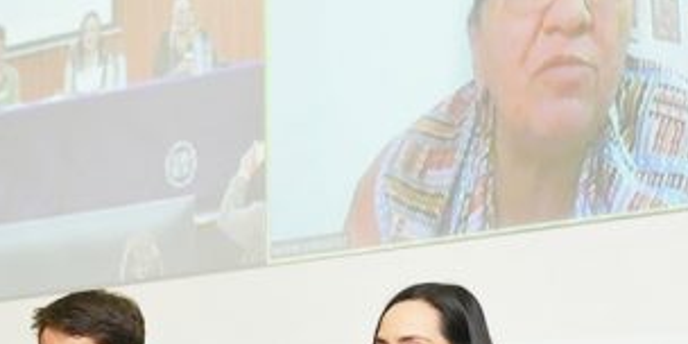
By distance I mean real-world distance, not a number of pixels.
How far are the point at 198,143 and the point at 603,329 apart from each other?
1.38 meters

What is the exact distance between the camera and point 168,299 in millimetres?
4989

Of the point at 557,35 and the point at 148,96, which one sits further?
the point at 148,96

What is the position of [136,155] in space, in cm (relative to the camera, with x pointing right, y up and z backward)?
(-58, 5, -512)

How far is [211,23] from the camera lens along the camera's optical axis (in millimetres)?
4994

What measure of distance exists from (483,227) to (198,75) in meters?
1.04

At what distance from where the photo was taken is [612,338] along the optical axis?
160 inches

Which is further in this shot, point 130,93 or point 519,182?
point 130,93

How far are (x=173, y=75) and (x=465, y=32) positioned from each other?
0.98 m

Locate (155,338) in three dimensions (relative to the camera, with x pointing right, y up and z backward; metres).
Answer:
(-0.51, -0.45, -4.98)

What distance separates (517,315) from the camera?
14.0 ft

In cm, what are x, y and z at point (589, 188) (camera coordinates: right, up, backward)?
(56, -4, -419)

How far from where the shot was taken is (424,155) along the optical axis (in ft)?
14.7

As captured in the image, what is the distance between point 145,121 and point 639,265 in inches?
64.2

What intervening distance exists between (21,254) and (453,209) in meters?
1.55

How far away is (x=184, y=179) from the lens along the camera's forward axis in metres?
5.01

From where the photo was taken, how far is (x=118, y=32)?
205 inches

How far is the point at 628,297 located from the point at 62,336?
1.26m

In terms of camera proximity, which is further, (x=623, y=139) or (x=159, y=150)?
(x=159, y=150)

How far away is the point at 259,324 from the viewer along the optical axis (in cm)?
477

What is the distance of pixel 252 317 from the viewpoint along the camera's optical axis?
4.78 m
